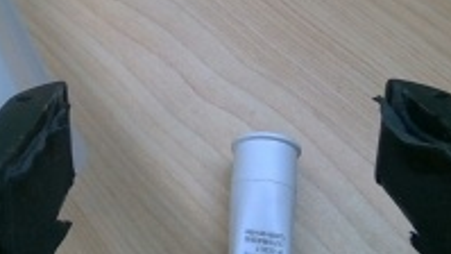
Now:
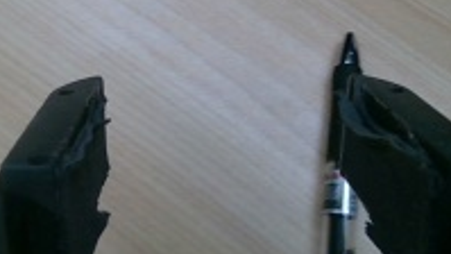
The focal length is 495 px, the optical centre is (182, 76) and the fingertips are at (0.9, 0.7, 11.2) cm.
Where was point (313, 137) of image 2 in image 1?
out of view
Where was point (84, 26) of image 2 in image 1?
[373, 15]
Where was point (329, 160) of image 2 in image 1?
out of view
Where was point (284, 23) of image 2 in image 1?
out of view
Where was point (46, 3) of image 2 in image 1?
out of view
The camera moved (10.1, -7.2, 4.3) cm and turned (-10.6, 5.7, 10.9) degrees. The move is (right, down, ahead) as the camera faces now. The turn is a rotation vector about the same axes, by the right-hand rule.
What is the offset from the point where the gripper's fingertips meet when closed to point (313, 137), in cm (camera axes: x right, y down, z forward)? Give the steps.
Same point in image 1: out of view, so can't triangulate
Estimated depth ≈ 18.7 cm
Right of the camera = (x − centre x) × depth ÷ focal length = (313 − 182) × 18.7 ÷ 495 = 4.9 cm
Down from the camera = (y − centre y) × depth ÷ focal length = (137 − 76) × 18.7 ÷ 495 = 2.3 cm
Offset = (right, down, depth) − fingertips = (4.9, 2.3, 18.7) − (0.9, 0.7, 11.2) = (4.0, 1.6, 7.5) cm
Would the fingertips close on that exact spot? no
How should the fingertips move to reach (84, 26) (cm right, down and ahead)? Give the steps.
Same point in image 1: (373, 15)
Lens distortion: small
With the camera's turn undone = (373, 15) rotated by (10.6, -5.7, -10.9) degrees = (302, -109)
Shift in x = 302 − 84 = 218 px
Pixels from centre = 302 − 182 = 120 px
Depth = (focal length × move right − pixels from centre × move ahead) ÷ shift = (495 × 10.1 − 120 × 4.3) ÷ 218 = (4999.5 − 516) ÷ 218 = 4483.5 ÷ 218 = 20.6 cm
Right of the camera = (x − centre x) × depth ÷ focal length = (84 − 182) × 20.6 ÷ 495 = -4.1 cm
Down from the camera = (y − centre y) × depth ÷ focal length = (26 − 76) × 20.6 ÷ 495 = -2.1 cm
Offset = (right, down, depth) − fingertips = (-4.1, -2.1, 20.6) − (0.9, 0.7, 11.2) = (-5.0, -2.8, 9.4) cm
Would the fingertips close on that exact spot? no
